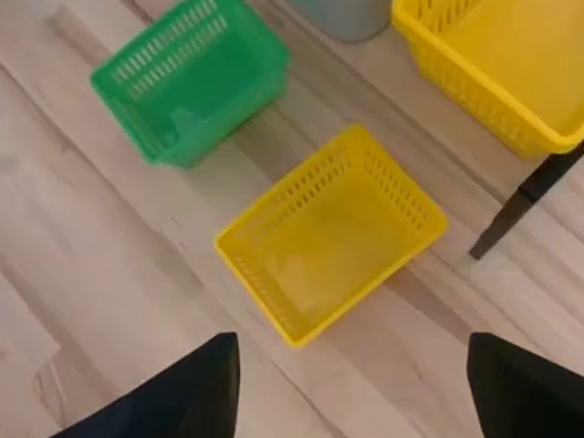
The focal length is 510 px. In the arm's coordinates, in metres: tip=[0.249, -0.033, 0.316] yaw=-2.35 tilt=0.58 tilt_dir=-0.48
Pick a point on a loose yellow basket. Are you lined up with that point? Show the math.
Loose yellow basket: at (333, 253)
Going straight down, the gripper lands at: (398, 362)
Gap right in the image ≈ -0.055 m
Gap up in the image ≈ 0.094 m
Image right, in the arm's axes = (cos(yaw), sin(yaw)) = (cos(-2.35), sin(-2.35)) = (-0.703, -0.711)
Image up, in the arm's axes = (-sin(yaw), cos(yaw)) = (0.711, -0.703)
Move = gap right × image right + gap up × image up = -0.055 × (-0.703, -0.711) + 0.094 × (0.711, -0.703) = (0.105, -0.027) m
Target = tip + move = (0.249, -0.033) + (0.105, -0.027) = (0.354, -0.060) m
Distance to move = √(0.105² + (-0.027)²) = 0.108 m
Lined up (within 0.02 m)? 0.108 ≥ 0.02, so no
